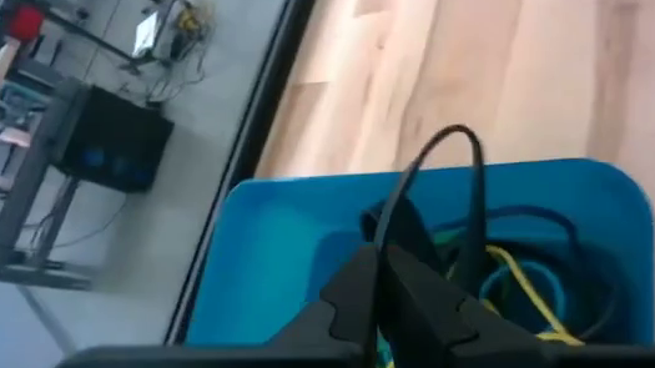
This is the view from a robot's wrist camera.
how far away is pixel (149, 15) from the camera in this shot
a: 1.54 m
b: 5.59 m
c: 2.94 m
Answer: c
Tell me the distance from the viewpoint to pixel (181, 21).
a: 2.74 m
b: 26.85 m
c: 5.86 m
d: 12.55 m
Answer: a
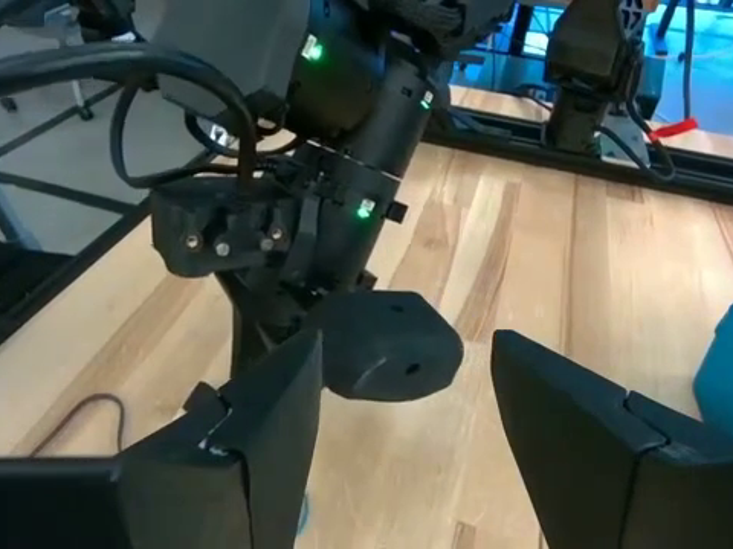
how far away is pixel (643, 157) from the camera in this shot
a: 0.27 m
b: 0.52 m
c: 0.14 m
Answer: b
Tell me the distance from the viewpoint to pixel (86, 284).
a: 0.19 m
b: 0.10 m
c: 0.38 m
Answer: c
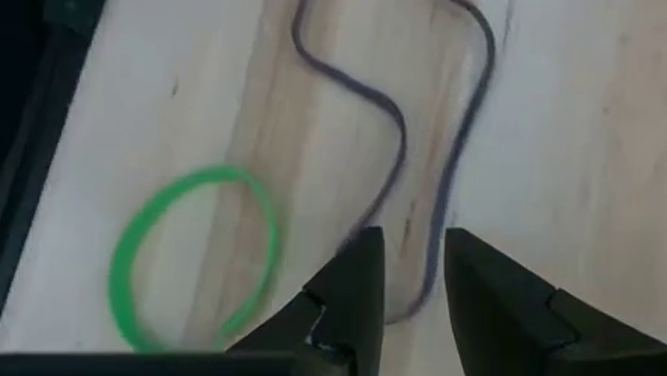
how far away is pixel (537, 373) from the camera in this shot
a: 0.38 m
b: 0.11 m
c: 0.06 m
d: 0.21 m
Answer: c
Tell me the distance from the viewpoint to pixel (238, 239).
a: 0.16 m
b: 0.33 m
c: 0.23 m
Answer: a
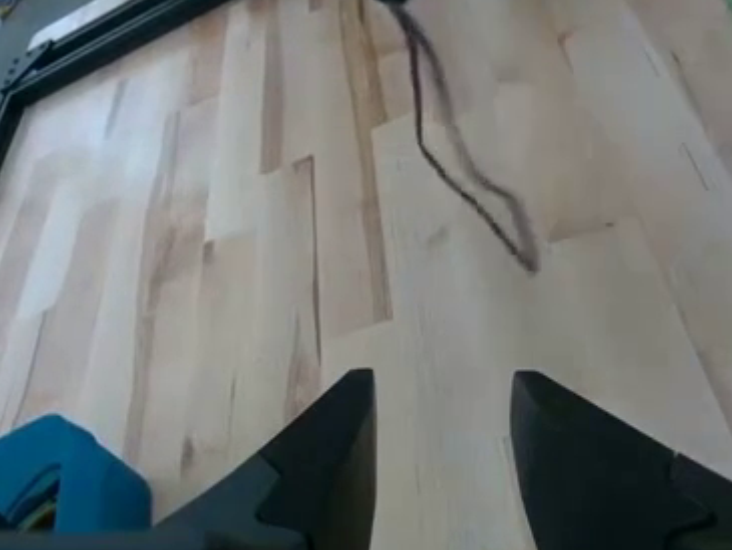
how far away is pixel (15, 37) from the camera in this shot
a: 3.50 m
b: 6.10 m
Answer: a
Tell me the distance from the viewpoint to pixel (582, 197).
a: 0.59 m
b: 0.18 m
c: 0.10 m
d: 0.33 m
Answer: d
